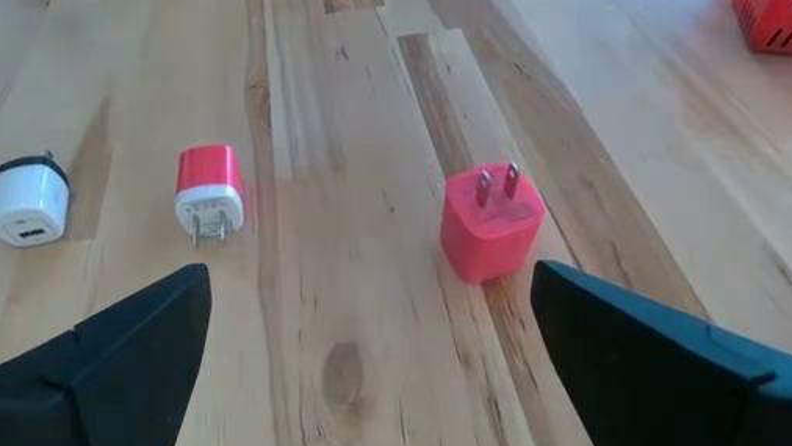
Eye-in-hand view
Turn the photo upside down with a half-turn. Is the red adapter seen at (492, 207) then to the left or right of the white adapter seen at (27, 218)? left
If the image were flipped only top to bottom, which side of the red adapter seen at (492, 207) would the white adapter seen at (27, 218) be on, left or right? left
